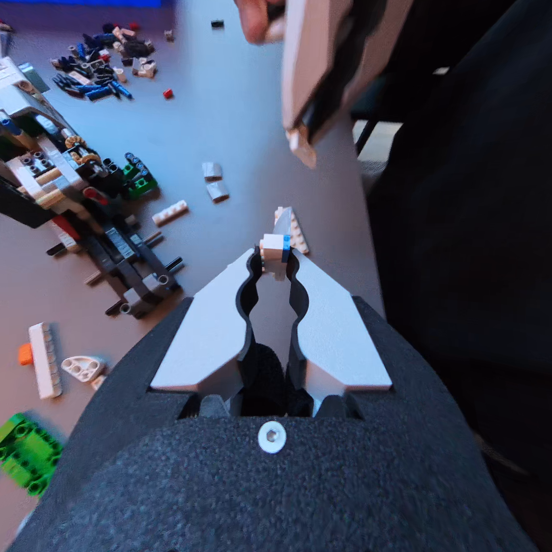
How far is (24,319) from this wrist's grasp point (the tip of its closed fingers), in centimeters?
20.0

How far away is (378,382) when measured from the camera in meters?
0.065

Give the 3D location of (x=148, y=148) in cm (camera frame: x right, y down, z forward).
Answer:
(-12.7, -12.7, 23.1)

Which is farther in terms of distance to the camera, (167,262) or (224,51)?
(224,51)

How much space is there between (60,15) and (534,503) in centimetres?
70.1

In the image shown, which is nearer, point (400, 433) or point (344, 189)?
point (400, 433)

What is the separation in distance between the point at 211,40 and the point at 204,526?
1.364 feet

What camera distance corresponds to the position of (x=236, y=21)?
0.972ft

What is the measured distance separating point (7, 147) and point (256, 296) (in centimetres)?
21.2

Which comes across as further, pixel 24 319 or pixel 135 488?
pixel 24 319

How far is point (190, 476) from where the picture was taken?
0.044 metres

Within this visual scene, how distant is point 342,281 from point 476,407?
17.5cm

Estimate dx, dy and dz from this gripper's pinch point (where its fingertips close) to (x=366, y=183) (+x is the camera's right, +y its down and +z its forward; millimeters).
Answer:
(156, -145, 246)

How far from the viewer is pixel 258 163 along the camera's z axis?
236 millimetres

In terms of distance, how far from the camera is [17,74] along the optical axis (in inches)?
6.42

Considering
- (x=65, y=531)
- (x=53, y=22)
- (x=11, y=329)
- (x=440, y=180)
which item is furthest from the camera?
(x=53, y=22)

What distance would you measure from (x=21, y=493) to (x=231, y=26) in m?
0.491

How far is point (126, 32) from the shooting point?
0.271 m

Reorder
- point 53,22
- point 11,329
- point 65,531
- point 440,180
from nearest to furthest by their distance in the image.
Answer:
point 65,531 → point 11,329 → point 440,180 → point 53,22

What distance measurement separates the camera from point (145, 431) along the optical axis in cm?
5.4

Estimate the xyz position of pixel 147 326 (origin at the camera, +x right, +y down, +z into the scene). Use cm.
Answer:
(-10.2, 4.0, 18.4)

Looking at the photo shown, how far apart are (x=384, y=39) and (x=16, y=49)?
1.272 ft

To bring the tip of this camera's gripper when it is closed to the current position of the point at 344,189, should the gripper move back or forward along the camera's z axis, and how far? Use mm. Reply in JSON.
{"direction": "forward", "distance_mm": 83}

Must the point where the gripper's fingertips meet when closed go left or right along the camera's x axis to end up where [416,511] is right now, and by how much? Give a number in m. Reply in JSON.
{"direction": "right", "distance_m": 0.024}

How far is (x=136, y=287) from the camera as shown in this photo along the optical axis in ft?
0.552

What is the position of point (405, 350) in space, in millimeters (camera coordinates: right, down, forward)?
(41, 24, 74)

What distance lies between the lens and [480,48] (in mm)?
210
